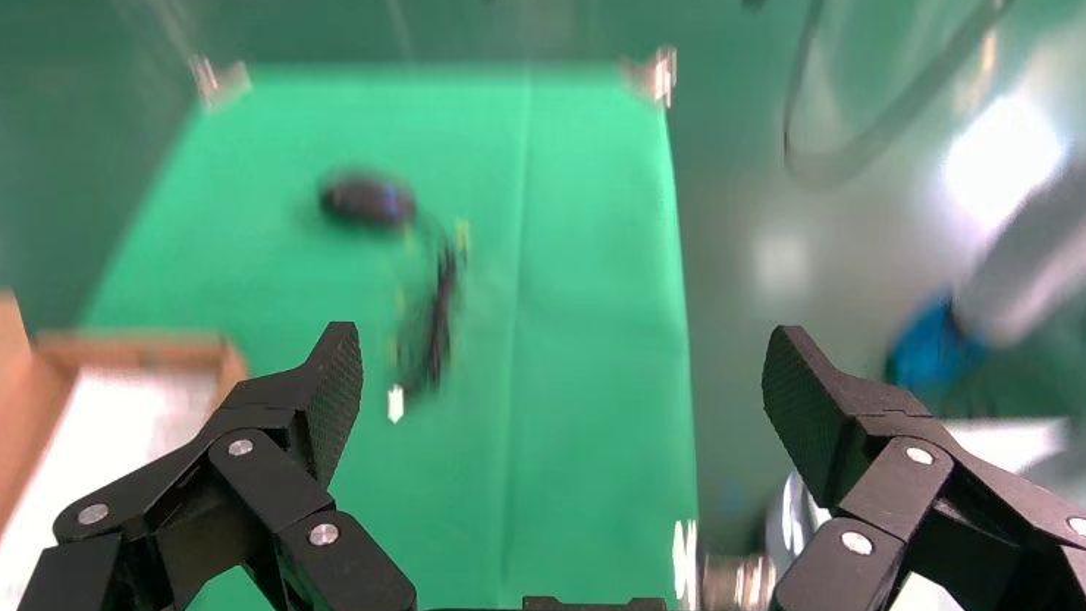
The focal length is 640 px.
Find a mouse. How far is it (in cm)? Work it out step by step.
Position in the image: (369, 200)
Opposite edges: (322, 190), (416, 206)
Apparent size = √((416 - 322)² + (206 - 190)²) = 95 px
Actual size ≈ 9.9 cm
Depth = focal length · actual size / apparent size = 640 · 9.9 / 95 = 66.7 cm
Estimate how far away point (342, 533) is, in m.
0.086
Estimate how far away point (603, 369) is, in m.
0.558
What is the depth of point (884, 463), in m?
0.102
